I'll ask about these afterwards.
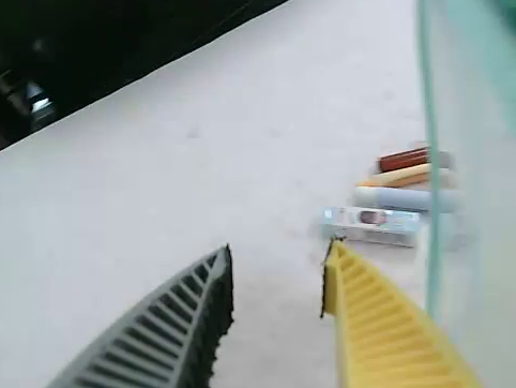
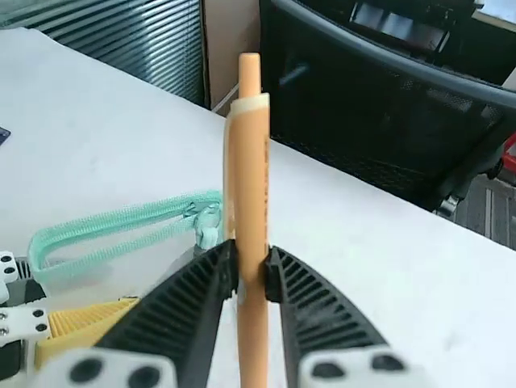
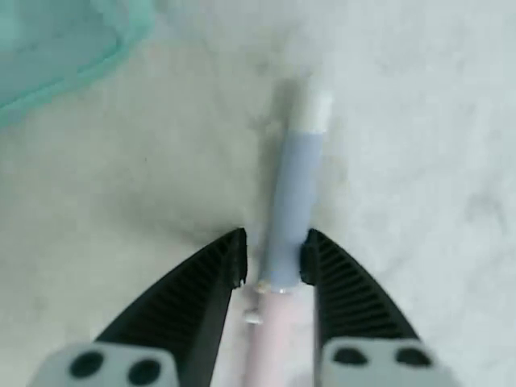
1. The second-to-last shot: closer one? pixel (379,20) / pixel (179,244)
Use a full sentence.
Looking at pixel (379,20) and pixel (179,244), what sits nearer the lens is pixel (179,244).
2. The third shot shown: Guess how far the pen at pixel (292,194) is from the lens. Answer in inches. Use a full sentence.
Relative to the camera, the pen at pixel (292,194) sits at a depth of 5.0 in.
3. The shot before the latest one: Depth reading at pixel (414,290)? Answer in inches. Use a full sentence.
Pixel (414,290) is at a depth of 18.8 in.
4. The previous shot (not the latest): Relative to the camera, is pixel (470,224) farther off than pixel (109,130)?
yes
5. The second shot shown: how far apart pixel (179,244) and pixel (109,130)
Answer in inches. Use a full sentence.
The vector from pixel (179,244) to pixel (109,130) has a length of 9.7 in.
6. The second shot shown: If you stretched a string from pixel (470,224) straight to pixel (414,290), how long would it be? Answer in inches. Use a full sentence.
The segment joining pixel (470,224) and pixel (414,290) has a length of 54.9 in.
